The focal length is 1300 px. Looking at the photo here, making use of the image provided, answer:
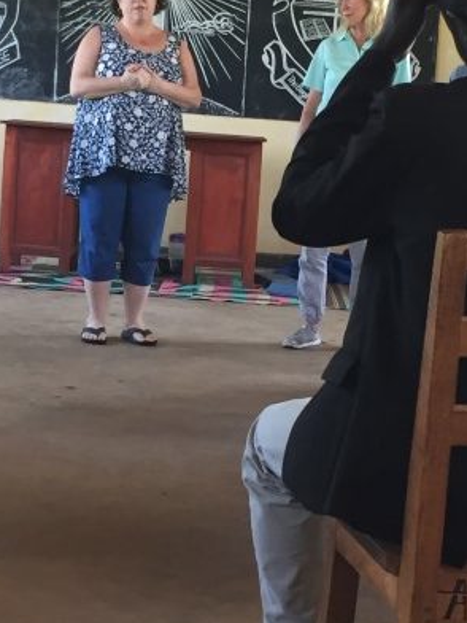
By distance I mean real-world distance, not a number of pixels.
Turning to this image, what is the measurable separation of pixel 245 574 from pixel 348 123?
4.33 feet

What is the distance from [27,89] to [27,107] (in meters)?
0.11

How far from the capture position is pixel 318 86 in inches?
202

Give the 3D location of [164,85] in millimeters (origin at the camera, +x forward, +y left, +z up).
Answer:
(5009, 267, 875)

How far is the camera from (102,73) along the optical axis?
197 inches

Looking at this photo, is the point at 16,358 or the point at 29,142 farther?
the point at 29,142

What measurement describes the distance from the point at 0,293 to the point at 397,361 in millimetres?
5233

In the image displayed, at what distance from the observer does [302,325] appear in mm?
6189

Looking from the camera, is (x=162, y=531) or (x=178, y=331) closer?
(x=162, y=531)

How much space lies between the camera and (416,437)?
151 centimetres

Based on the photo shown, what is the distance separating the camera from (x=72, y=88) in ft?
16.5

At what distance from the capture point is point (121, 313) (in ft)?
20.2

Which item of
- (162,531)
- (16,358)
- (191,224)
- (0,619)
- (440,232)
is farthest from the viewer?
(191,224)

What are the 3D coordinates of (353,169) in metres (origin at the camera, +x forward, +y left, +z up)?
(1.58, -0.15, 0.17)

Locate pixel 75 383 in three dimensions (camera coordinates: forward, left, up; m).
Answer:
(4.53, 0.55, -0.25)

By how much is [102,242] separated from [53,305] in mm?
1272

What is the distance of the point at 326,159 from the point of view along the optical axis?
1710 mm

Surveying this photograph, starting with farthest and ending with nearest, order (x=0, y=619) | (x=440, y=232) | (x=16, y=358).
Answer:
(x=16, y=358) > (x=0, y=619) > (x=440, y=232)

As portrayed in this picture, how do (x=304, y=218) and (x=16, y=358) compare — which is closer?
(x=304, y=218)

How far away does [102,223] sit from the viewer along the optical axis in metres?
5.07

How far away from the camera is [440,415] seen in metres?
1.48

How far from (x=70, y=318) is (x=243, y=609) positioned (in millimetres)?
3476

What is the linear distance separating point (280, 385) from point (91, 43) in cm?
150
